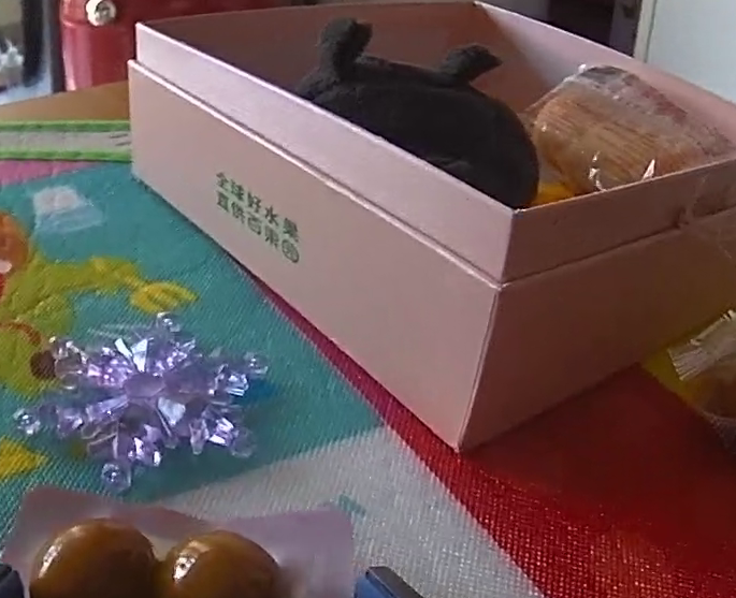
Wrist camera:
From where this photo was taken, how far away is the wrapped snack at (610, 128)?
Roughly 29.6 centimeters
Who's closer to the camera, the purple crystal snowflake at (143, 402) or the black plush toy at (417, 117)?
The purple crystal snowflake
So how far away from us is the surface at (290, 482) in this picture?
Roughly 18.9 centimeters
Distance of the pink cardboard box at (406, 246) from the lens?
Roughly 20.0 centimeters
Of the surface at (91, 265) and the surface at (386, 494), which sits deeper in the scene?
The surface at (91, 265)
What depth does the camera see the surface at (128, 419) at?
Roughly 19.6 centimeters
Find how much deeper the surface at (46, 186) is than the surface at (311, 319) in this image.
Roughly 6.8 centimeters
